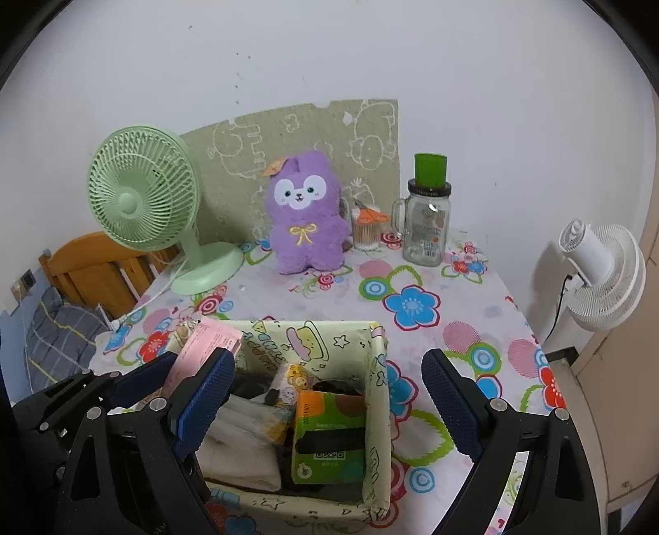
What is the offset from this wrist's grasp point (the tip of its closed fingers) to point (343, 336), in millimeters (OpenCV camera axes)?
(12, 8, 78)

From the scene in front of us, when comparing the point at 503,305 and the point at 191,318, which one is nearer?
the point at 503,305

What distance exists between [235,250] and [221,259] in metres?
0.04

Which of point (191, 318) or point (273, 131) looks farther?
point (273, 131)

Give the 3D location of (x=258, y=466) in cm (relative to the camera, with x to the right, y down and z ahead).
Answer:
(-5.3, 14.0, 14.9)

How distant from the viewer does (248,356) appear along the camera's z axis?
0.23m

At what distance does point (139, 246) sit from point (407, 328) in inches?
17.11

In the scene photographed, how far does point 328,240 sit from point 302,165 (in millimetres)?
149

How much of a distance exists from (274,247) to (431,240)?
261 millimetres

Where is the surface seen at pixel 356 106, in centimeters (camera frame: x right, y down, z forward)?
(5.2, -32.1, 38.1)

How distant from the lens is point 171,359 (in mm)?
133

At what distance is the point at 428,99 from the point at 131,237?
1.872 feet

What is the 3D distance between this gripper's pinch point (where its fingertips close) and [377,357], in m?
0.06

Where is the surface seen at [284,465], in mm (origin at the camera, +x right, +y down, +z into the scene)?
(-34, 148, 163)

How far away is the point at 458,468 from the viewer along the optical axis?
16.4cm

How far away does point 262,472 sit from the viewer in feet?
0.48

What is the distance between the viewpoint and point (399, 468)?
0.18 m

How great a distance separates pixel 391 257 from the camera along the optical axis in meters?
0.45

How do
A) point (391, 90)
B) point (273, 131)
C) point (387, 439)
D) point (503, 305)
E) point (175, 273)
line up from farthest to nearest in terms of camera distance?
point (175, 273), point (273, 131), point (391, 90), point (503, 305), point (387, 439)

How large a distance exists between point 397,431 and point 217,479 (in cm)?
16.8

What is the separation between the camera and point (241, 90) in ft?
1.19

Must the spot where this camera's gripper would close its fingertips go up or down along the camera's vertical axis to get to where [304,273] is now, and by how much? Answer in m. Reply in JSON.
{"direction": "up", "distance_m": 0.051}

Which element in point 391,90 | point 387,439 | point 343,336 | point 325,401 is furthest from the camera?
point 391,90

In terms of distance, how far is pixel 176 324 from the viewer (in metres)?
0.36

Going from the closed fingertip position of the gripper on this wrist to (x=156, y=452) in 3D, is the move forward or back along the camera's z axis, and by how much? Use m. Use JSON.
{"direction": "back", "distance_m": 0.084}

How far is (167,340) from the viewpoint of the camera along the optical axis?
33.7 centimetres
